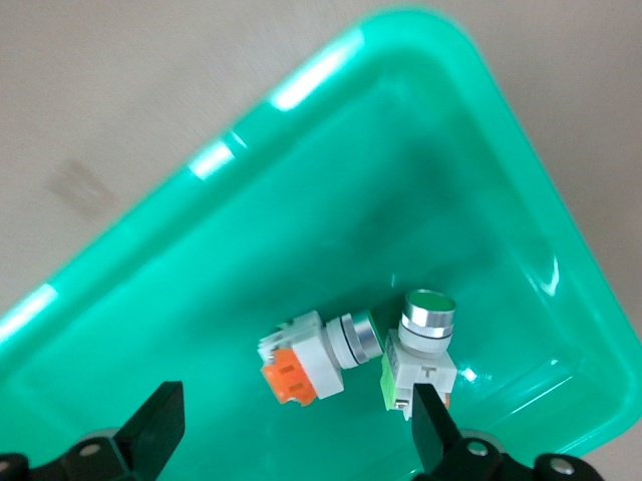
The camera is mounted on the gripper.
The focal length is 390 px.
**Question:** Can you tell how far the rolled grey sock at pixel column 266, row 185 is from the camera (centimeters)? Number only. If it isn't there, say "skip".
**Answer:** skip

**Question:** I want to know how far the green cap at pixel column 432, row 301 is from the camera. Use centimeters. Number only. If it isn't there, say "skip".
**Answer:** 20.7

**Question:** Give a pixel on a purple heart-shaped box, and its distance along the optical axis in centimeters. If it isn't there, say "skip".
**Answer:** skip

